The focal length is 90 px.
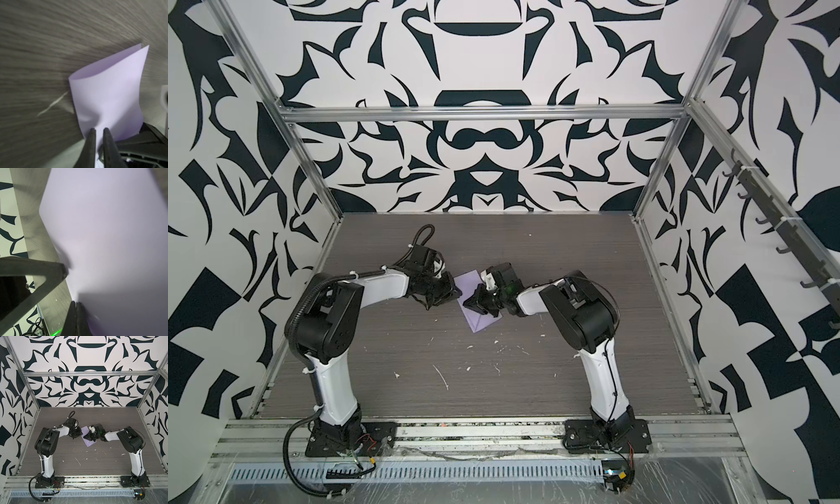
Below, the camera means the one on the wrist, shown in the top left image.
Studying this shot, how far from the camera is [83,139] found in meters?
0.100

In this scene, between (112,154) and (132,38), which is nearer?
(112,154)

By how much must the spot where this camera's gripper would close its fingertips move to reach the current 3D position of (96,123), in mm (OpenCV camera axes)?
(-1, -8, 5)

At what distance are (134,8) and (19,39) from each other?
0.097 metres

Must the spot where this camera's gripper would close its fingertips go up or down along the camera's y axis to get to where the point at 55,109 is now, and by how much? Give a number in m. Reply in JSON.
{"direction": "up", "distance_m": 0.030}

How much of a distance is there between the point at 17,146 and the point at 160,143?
0.488ft

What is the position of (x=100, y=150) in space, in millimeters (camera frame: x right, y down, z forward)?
(20, 72, 108)

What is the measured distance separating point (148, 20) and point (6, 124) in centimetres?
15.2

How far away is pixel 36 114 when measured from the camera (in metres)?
0.068

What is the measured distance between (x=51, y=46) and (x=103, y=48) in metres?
0.041

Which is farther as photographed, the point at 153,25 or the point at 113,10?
the point at 153,25

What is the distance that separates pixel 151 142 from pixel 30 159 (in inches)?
5.03

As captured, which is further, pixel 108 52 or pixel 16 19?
pixel 108 52

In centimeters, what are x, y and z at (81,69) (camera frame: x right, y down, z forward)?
(-0.1, -1.0, 7.4)

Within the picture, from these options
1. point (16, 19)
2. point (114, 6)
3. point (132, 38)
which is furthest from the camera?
point (132, 38)

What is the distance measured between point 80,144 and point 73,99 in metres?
0.050

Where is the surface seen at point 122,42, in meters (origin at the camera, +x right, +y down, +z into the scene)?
(0.038, -0.038, 0.086)

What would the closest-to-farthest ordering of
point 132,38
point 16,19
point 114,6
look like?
point 16,19 → point 114,6 → point 132,38

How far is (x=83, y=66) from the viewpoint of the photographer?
7.4 centimetres

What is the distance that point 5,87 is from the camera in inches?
2.22

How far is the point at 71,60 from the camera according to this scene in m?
0.068

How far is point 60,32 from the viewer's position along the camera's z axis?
6.0 centimetres

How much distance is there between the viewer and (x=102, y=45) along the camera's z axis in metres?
0.077

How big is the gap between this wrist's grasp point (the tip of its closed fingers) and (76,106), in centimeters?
3.9

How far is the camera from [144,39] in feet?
0.337

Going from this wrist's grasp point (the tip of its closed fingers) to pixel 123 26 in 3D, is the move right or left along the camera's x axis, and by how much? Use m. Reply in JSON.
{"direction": "right", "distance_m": 0.022}

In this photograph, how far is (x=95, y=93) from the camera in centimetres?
8.5
